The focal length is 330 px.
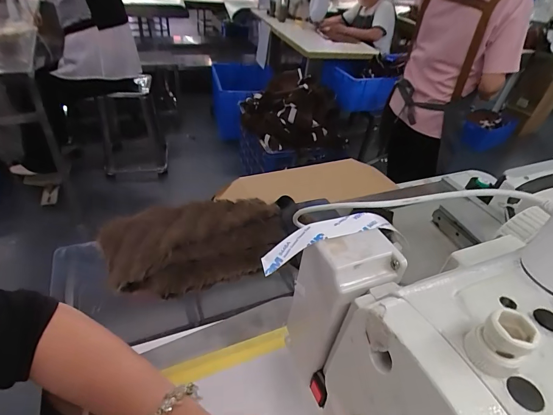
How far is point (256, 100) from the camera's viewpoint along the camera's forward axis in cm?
188.0

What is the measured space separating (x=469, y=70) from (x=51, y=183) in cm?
199.4

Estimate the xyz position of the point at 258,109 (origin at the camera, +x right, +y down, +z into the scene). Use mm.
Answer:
(-107, -570, 1931)

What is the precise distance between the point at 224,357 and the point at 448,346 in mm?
303

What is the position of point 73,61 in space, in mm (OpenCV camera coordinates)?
(-967, -695, 1575)

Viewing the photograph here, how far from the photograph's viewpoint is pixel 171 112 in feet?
8.182

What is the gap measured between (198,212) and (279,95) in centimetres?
142.9

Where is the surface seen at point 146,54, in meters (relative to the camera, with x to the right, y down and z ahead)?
(-0.985, -1.155, 2.511)

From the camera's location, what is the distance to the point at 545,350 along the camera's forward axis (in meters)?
0.141

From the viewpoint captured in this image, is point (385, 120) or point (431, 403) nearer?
point (431, 403)

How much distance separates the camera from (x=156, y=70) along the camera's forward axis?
2438 mm

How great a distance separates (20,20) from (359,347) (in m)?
2.228

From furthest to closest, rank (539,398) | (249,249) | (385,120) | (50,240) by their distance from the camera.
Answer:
1. (50,240)
2. (385,120)
3. (249,249)
4. (539,398)

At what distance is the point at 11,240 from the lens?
5.353 feet

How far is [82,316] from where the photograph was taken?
1.116 feet

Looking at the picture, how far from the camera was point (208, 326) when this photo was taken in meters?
0.415

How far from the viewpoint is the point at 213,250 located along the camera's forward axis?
1.565 ft

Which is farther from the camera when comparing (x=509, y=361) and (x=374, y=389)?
(x=374, y=389)

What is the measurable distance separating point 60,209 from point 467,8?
2075 millimetres

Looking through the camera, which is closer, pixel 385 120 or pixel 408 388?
pixel 408 388

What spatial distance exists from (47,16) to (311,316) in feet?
7.938

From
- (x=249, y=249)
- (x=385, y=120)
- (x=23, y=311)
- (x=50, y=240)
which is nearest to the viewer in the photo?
(x=23, y=311)

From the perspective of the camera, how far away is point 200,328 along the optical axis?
0.410 m
